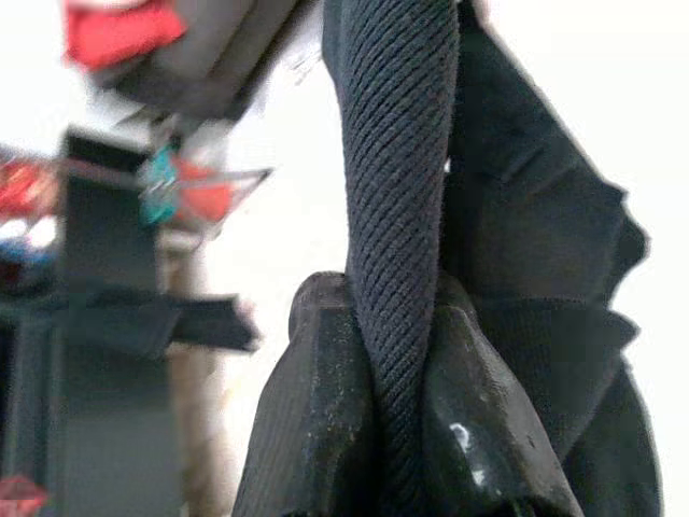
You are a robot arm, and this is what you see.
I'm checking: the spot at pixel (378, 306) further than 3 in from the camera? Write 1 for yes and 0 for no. 0
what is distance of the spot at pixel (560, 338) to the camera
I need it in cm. about 10.1 cm
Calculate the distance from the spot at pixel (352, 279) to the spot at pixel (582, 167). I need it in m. about 0.101 m
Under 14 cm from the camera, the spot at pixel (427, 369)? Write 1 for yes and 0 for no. 1
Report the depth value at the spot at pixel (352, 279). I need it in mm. about 66 mm
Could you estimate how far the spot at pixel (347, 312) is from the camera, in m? about 0.065 m
